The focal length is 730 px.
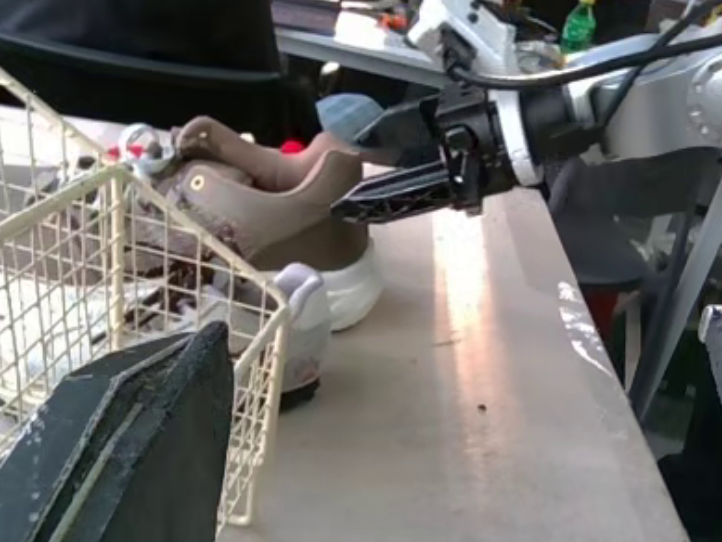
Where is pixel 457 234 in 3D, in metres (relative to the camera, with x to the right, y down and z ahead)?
(0.080, -0.029, 0.603)

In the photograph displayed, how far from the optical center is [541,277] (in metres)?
0.56

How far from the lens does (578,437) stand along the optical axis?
38.5 cm

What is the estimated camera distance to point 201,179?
1.348ft

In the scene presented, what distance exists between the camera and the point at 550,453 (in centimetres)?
36.9

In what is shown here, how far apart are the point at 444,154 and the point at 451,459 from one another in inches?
6.20

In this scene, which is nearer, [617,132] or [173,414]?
[173,414]

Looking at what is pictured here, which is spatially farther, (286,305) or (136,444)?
(286,305)

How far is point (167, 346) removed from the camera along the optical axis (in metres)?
0.09

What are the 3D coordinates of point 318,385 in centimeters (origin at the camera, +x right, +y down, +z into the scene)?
(-2.2, 6.0, 38.4)

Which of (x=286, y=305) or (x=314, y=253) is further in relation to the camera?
(x=314, y=253)

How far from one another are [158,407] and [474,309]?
1.415 ft

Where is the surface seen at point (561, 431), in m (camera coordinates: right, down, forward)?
(0.109, 0.087, 0.388)

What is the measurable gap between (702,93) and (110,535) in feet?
1.16

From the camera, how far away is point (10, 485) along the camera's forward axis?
0.06 meters

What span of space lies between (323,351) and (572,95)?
180mm

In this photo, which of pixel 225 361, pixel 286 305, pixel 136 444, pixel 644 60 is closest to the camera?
pixel 136 444

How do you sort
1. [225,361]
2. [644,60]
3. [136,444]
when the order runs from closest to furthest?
[136,444] → [225,361] → [644,60]

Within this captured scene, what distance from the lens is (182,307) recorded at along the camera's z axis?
0.31 metres

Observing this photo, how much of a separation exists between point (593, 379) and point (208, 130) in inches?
10.76

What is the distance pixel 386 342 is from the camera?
1.448ft

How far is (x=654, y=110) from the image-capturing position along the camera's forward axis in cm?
36.0

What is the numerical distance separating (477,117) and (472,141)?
1.3 cm
